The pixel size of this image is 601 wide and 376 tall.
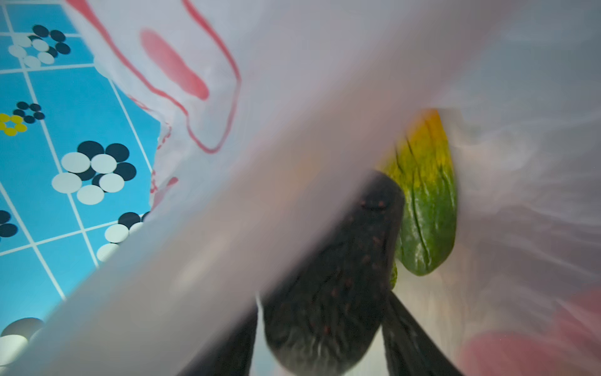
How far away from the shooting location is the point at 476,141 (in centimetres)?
13.2

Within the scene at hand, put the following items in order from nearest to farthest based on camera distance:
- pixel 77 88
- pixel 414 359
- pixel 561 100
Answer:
pixel 414 359
pixel 561 100
pixel 77 88

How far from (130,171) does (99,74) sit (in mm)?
170

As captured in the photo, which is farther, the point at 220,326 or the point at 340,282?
the point at 220,326

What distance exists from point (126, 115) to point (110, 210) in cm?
17.7

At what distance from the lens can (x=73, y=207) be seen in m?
0.380

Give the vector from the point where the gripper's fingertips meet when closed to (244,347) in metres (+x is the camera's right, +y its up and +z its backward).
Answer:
(-0.026, -0.007, 0.016)

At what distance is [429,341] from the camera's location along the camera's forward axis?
0.220 feet

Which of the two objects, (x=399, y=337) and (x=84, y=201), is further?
(x=84, y=201)

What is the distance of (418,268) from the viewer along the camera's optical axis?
0.128 meters

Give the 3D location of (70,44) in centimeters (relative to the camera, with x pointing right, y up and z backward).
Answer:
(-41.8, 22.5, -36.2)

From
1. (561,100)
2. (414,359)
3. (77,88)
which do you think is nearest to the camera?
(414,359)

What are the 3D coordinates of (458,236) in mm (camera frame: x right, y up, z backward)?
(109, -36, -156)

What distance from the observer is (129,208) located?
1.401 feet

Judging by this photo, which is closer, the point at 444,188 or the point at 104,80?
the point at 444,188

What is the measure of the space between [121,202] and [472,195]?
1.852 feet

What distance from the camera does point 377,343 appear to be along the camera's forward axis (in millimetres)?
261

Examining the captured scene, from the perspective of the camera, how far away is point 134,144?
422mm

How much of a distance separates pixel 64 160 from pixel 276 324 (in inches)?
20.65

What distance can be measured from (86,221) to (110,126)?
0.172 m

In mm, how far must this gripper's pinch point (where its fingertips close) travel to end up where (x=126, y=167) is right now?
500

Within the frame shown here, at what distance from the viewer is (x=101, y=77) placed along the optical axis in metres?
0.387

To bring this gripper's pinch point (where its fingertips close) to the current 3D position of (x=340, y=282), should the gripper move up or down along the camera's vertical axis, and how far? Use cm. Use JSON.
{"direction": "up", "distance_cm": 1.9}

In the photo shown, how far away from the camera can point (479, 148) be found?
13.2cm

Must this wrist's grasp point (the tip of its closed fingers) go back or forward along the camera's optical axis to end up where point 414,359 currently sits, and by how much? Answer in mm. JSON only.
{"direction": "back", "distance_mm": 31}

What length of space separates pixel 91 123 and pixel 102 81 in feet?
0.250

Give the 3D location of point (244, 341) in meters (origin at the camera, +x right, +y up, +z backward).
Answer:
(-0.026, -0.055, -0.079)
